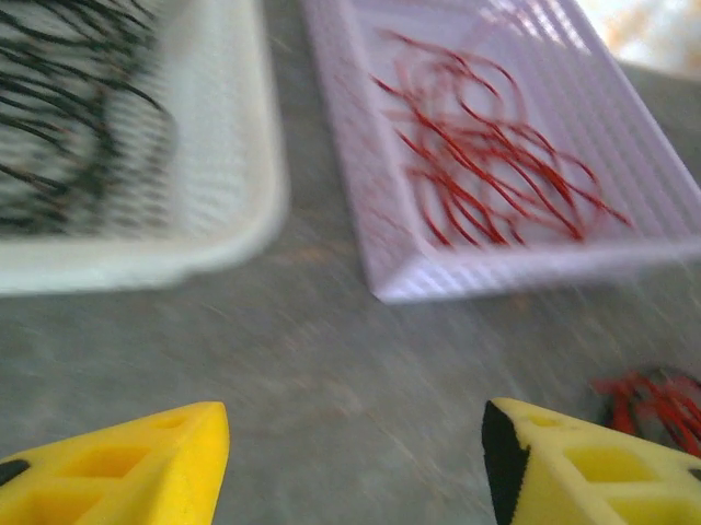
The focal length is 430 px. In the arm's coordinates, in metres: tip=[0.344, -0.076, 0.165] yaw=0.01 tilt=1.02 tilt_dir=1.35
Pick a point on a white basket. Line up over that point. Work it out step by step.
White basket: pixel (220, 199)
Going straight down, the gripper lands at: (251, 472)
Offset right in the picture ≈ -0.037 m
Offset up in the picture ≈ 0.113 m
Picture right, in the arm's axes = (cos(yaw), sin(yaw)) = (cos(0.01), sin(0.01)) = (1.000, 0.010)
Picture up, in the arm's axes = (-sin(yaw), cos(yaw)) = (-0.010, 1.000)
Move = offset right × picture right + offset up × picture up = -0.037 × (1.000, 0.010) + 0.113 × (-0.010, 1.000) = (-0.038, 0.113) m
Target = tip + move = (0.344, -0.076) + (-0.038, 0.113) = (0.306, 0.037) m
Length of the move = √((-0.038)² + 0.113²) = 0.119 m
Lined up already (within 0.02 m)? 0.119 ≥ 0.02, so no
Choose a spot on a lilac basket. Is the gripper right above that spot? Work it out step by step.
Lilac basket: pixel (583, 103)
Going straight down, the gripper lands at: (251, 472)
Offset right in the picture ≈ 0.261 m
Offset up in the picture ≈ 0.308 m
Picture right, in the arm's axes = (cos(yaw), sin(yaw)) = (cos(0.01), sin(0.01)) = (1.000, 0.010)
Picture up, in the arm's axes = (-sin(yaw), cos(yaw)) = (-0.010, 1.000)
Move = offset right × picture right + offset up × picture up = 0.261 × (1.000, 0.010) + 0.308 × (-0.010, 1.000) = (0.258, 0.311) m
Target = tip + move = (0.344, -0.076) + (0.258, 0.311) = (0.602, 0.235) m
Length of the move = √(0.258² + 0.311²) = 0.404 m
Lined up (within 0.02 m)? 0.404 ≥ 0.02, so no
